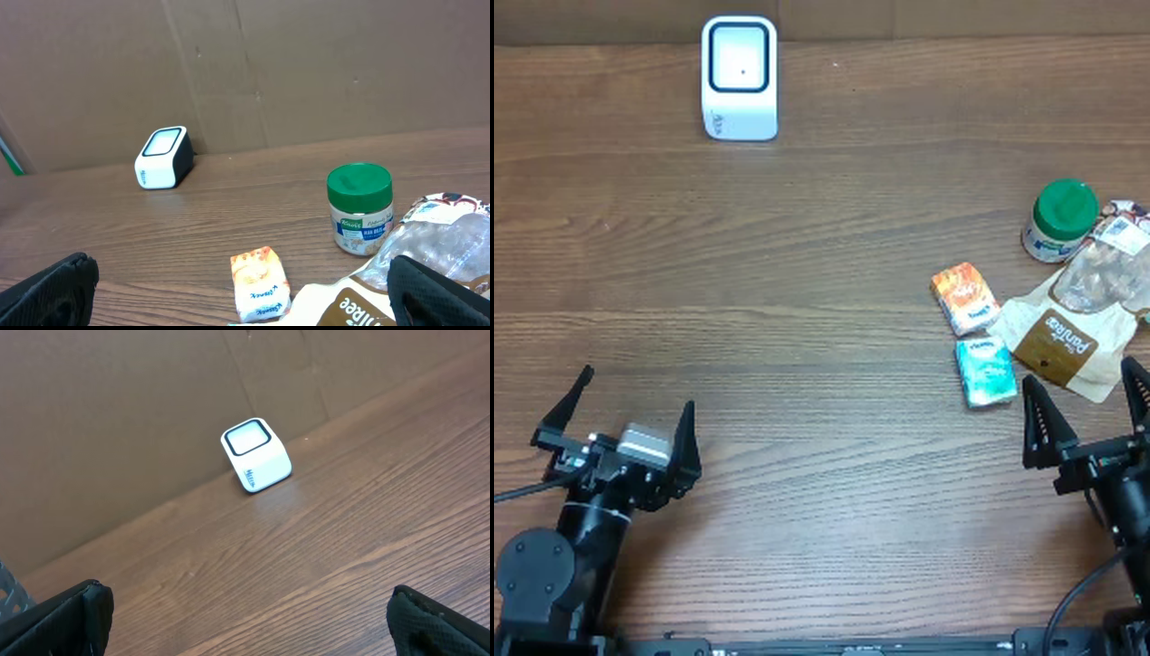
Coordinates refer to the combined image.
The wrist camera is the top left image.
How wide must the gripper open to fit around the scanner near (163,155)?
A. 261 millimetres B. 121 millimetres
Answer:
B
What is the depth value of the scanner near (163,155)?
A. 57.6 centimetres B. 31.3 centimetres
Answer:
A
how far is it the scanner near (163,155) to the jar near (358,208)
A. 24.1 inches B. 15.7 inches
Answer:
B
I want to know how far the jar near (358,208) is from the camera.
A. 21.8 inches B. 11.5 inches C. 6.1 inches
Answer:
B
